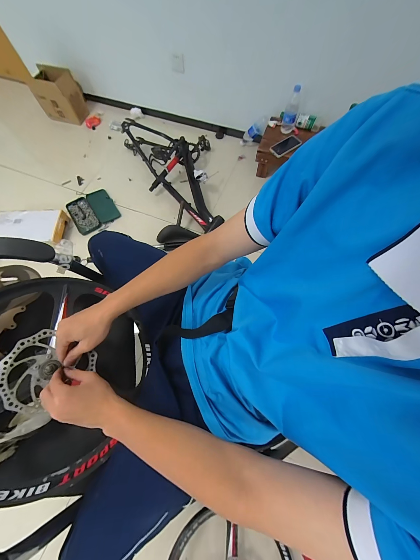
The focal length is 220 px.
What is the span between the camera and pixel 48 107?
1.402 metres

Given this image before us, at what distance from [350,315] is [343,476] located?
0.489 ft

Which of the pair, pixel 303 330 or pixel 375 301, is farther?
pixel 303 330

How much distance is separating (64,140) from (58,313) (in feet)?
4.851

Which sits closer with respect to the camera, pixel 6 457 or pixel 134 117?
pixel 6 457

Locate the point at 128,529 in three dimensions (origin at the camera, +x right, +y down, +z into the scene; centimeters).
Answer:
(-14.3, 43.6, 37.5)

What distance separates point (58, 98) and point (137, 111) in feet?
1.514

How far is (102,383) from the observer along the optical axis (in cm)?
37.7

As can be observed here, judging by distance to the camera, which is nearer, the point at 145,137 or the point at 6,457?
the point at 6,457

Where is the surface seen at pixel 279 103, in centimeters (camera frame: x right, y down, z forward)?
(39.9, -101.9, 124.5)

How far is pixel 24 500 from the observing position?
366 mm

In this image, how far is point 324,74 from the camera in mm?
982

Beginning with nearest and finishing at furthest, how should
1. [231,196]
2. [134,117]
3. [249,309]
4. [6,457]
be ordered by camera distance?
1. [249,309]
2. [6,457]
3. [231,196]
4. [134,117]

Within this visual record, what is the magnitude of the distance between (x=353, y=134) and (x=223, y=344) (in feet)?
1.040

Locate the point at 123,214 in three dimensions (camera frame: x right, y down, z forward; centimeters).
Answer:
(-50.1, -37.9, 125.1)

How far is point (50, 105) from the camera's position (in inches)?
54.31

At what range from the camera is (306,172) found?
22.9cm

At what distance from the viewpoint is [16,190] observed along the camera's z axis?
126.4cm

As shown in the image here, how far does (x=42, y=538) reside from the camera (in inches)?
13.86

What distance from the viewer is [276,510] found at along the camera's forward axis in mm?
214

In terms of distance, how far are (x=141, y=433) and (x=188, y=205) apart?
42.70 inches

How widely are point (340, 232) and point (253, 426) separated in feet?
1.125

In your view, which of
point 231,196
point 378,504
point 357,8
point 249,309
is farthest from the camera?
point 231,196
